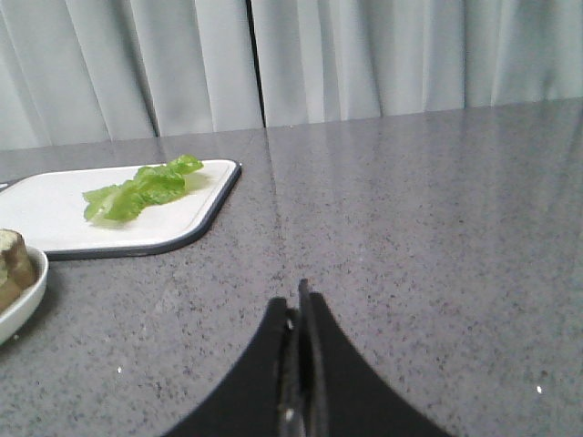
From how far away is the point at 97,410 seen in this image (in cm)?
23.8

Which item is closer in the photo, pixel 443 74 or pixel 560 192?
pixel 560 192

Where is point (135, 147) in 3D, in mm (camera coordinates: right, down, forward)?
(-256, -102, 751)

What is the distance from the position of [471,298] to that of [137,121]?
2.203 feet

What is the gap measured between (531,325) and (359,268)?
117 mm

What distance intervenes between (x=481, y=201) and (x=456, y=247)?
3.56 inches

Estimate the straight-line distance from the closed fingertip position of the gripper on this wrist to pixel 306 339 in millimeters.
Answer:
26

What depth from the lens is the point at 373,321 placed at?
27.7 centimetres

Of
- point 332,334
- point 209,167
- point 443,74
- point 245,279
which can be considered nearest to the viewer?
point 332,334

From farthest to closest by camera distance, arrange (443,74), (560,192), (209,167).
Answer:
(443,74) > (209,167) > (560,192)

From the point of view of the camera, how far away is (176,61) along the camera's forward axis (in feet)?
2.469

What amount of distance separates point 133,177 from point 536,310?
43.6 cm

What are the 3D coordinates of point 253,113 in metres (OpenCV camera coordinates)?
(-0.061, -0.164, 0.779)

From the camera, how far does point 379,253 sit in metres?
0.351

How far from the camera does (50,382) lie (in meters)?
0.260

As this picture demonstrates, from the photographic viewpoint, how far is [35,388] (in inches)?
10.15

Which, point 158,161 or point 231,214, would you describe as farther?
point 158,161

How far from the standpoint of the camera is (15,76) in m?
0.774

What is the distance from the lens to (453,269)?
0.319 m

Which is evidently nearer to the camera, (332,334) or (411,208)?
(332,334)

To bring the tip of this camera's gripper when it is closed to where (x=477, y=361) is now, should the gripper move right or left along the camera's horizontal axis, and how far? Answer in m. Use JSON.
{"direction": "right", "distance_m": 0.097}

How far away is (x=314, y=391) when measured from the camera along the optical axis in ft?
0.246

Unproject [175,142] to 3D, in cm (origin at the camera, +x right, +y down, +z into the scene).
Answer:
(-18.9, -10.9, 74.8)

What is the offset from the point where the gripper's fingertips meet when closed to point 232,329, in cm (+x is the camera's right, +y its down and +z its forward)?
(-3.9, 4.5, 16.9)

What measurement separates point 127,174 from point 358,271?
385mm

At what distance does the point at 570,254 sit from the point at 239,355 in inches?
9.54

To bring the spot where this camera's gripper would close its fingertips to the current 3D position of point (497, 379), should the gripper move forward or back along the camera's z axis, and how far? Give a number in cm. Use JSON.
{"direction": "forward", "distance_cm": 11.1}
